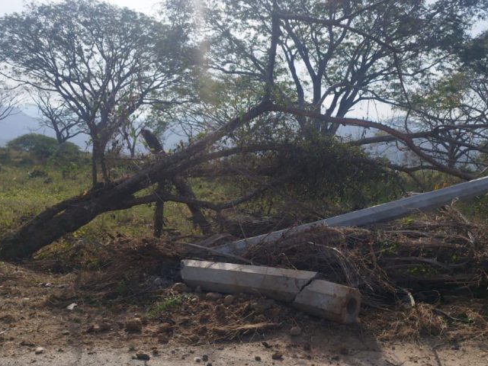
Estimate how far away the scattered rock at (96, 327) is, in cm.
425.4
